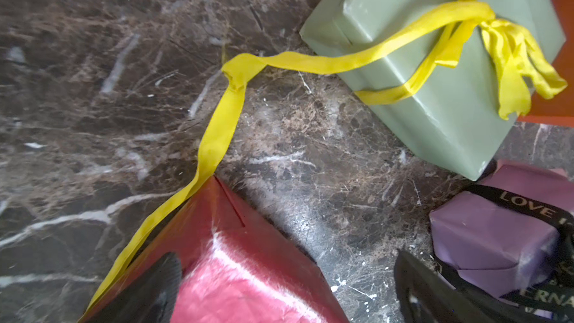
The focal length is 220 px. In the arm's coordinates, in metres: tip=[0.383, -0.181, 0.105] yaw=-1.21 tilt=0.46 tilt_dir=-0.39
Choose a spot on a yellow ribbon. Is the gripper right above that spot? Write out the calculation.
Yellow ribbon: at (510, 43)
Going straight down, the gripper lands at: (251, 191)
Gap right in the image ≈ 0.157 m
Gap up in the image ≈ 0.103 m
Image right, in the arm's axes = (cos(yaw), sin(yaw)) = (cos(-1.21), sin(-1.21)) = (0.353, -0.936)
Image up, in the arm's axes = (-sin(yaw), cos(yaw)) = (0.936, 0.353)
Move = gap right × image right + gap up × image up = 0.157 × (0.353, -0.936) + 0.103 × (0.936, 0.353) = (0.152, -0.111) m
New position = tip + move = (0.383, -0.181) + (0.152, -0.111) = (0.535, -0.292) m
Length of the move = √(0.152² + (-0.111)²) = 0.188 m
Lined up (within 0.02 m)? 0.188 ≥ 0.02, so no
